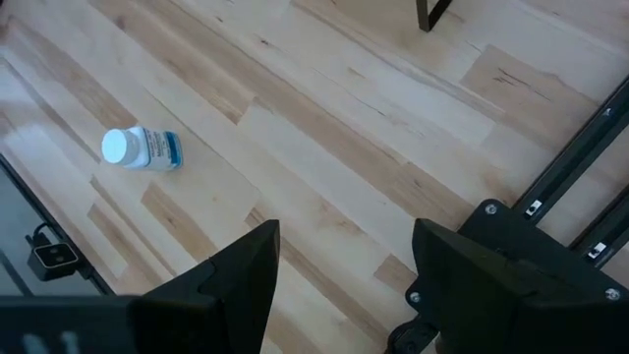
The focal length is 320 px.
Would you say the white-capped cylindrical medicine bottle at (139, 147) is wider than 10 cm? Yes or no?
No
